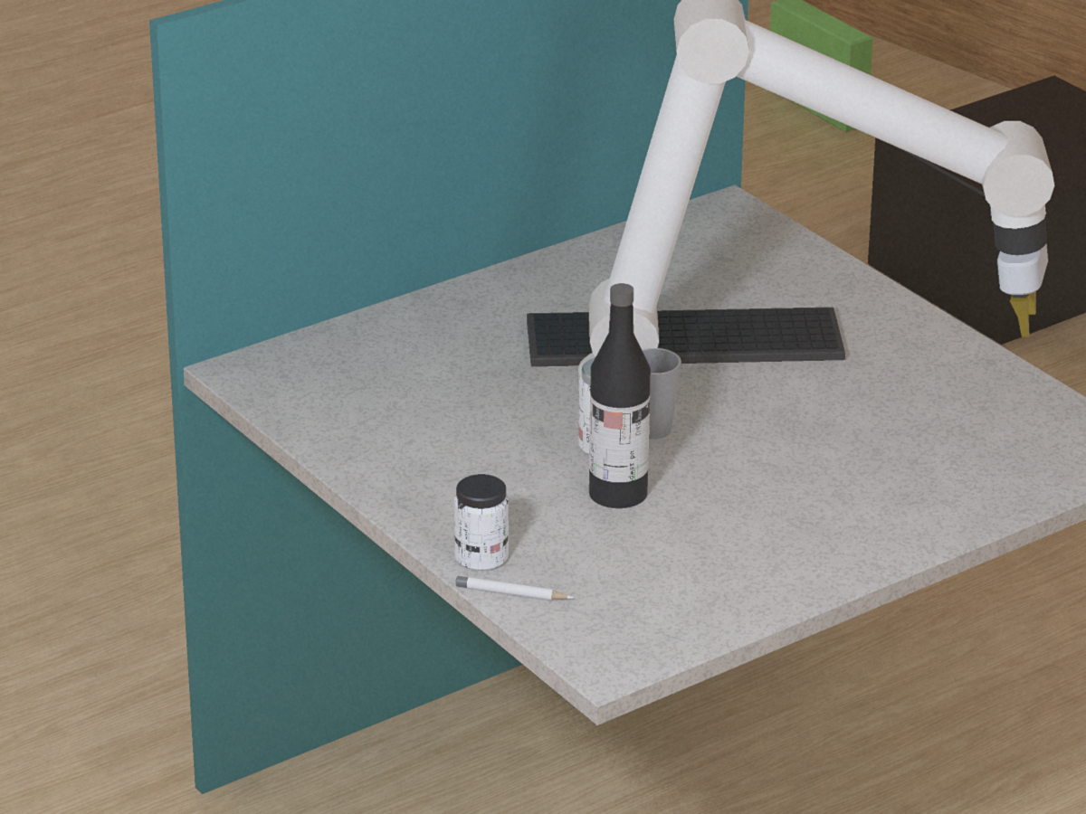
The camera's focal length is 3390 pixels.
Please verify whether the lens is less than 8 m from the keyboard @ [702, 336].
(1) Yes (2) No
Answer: (1)
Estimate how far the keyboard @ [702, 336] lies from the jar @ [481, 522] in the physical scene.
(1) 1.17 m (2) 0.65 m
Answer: (2)
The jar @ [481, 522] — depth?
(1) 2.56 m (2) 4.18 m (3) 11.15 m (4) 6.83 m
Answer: (2)
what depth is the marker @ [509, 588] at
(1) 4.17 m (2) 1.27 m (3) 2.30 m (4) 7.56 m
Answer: (1)
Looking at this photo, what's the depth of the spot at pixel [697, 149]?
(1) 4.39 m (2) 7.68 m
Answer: (1)
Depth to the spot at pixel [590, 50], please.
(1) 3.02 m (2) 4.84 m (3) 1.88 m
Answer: (2)
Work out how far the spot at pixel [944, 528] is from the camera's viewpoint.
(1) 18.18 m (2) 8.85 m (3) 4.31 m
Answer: (3)
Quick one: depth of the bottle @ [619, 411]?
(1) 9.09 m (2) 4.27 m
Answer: (2)
